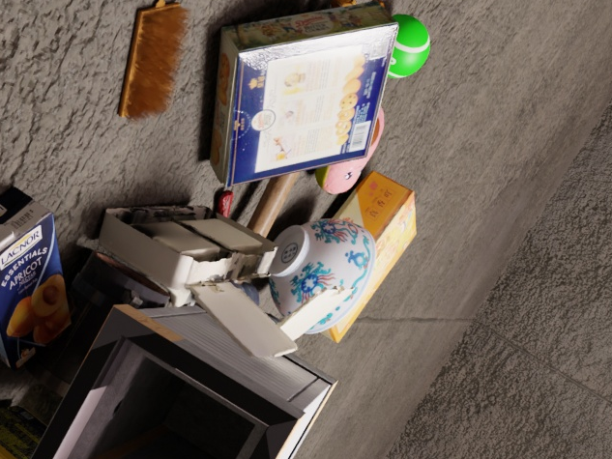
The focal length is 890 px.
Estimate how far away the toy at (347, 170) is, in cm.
99.8
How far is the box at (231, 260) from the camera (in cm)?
73.2
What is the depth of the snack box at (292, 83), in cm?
76.2
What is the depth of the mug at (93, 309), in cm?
71.1
